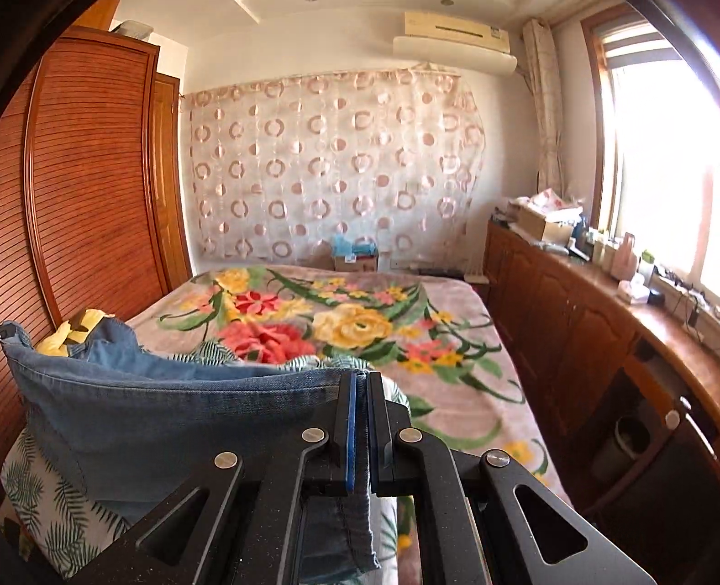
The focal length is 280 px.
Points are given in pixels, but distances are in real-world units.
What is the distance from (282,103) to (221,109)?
0.495m

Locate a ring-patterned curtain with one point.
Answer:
(335, 166)

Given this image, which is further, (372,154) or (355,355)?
(372,154)

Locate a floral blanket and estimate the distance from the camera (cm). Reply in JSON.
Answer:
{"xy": [435, 317], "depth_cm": 104.1}

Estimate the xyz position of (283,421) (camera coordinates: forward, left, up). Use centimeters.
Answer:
(12.4, 3.7, -6.3)

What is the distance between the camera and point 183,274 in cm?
204.6

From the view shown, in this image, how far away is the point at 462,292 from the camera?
124.9 centimetres

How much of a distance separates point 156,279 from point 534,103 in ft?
8.905

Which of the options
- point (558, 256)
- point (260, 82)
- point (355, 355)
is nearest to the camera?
point (355, 355)

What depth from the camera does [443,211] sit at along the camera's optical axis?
185.4 cm

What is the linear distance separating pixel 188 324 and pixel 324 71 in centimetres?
182.6

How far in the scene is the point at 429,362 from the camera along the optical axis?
79.9cm

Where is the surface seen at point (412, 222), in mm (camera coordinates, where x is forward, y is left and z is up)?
(1921, -367, 496)

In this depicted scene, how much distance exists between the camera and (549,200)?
1.368 metres

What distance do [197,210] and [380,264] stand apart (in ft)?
5.031

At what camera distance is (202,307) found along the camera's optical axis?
101.1cm

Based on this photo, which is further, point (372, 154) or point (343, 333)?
point (372, 154)

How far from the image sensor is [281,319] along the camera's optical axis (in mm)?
1015

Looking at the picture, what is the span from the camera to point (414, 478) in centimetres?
6.2
